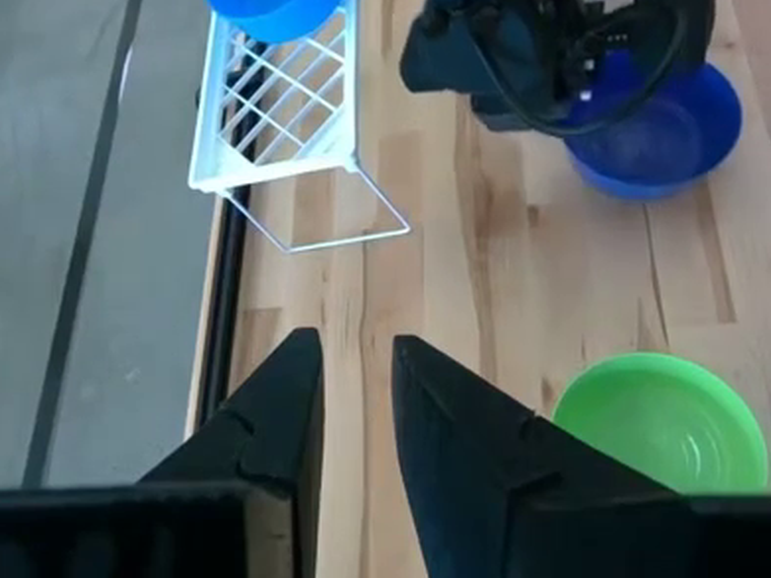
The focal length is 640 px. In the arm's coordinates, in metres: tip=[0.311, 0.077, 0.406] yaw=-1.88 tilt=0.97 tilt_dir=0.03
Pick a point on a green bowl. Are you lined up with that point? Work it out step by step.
Green bowl: at (649, 409)
Spot straight below the gripper: (586, 562)
Error right in the picture: about 0.062 m
Error up in the picture: about 0.090 m
Picture right, in the arm's axes = (cos(yaw), sin(yaw)) = (cos(-1.88), sin(-1.88)) = (-0.304, -0.953)
Picture up, in the arm's axes = (-sin(yaw), cos(yaw)) = (0.953, -0.304)
Move = error right * picture right + error up * picture up = 0.062 * (-0.304, -0.953) + 0.090 * (0.953, -0.304) = (0.067, -0.086) m
Goal = tip + move = (0.311, 0.077) + (0.067, -0.086) = (0.378, -0.009) m
Length of the move = sqrt(0.067^2 + (-0.086)^2) = 0.109 m
Lined up (within 0.02 m)? 0.109 >= 0.02, so no
